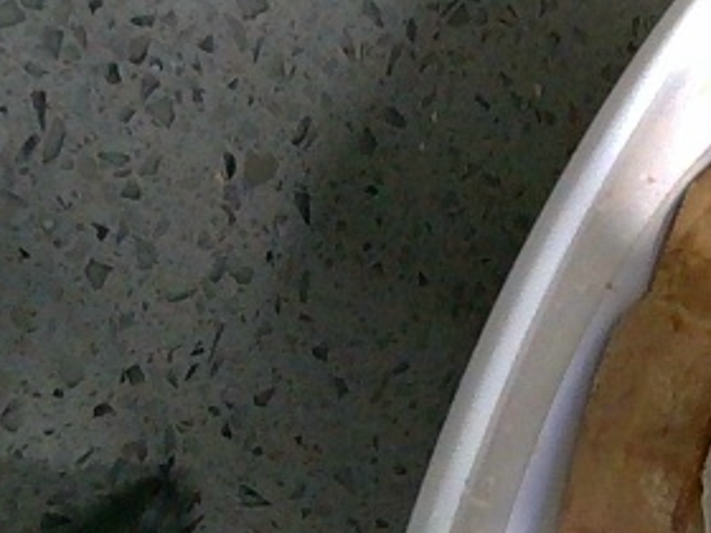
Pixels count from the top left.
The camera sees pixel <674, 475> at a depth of 0.12m.
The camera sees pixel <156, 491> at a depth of 0.10m.
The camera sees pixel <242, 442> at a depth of 0.10m.
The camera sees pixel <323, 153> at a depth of 0.10m.
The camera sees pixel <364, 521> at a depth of 0.12m.
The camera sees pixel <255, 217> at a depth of 0.10m.
